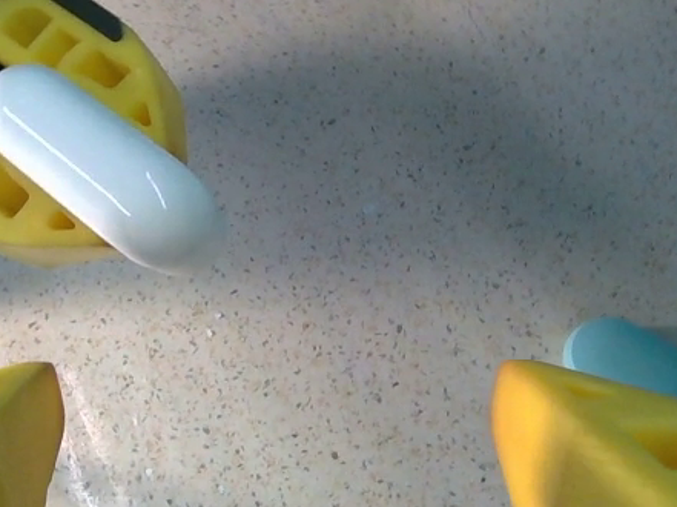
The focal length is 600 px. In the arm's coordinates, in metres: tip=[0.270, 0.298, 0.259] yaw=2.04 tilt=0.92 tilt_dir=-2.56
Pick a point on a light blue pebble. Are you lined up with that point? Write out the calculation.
Light blue pebble: pixel (617, 351)
Going straight down, the gripper lands at: (350, 441)
Offset right in the image ≈ 0.130 m
Offset up in the image ≈ 0.036 m
Image right, in the arm's axes = (cos(yaw), sin(yaw)) = (cos(2.04), sin(2.04)) = (-0.452, 0.892)
Image up, in the arm's axes = (-sin(yaw), cos(yaw)) = (-0.892, -0.452)
Move = offset right * image right + offset up * image up = 0.130 * (-0.452, 0.892) + 0.036 * (-0.892, -0.452) = (-0.091, 0.100) m
New position = tip + move = (0.270, 0.298) + (-0.091, 0.100) = (0.179, 0.398) m
Distance to move = sqrt((-0.091)^2 + 0.100^2) = 0.135 m
Lined up (within 0.02 m)? 0.135 >= 0.02, so no
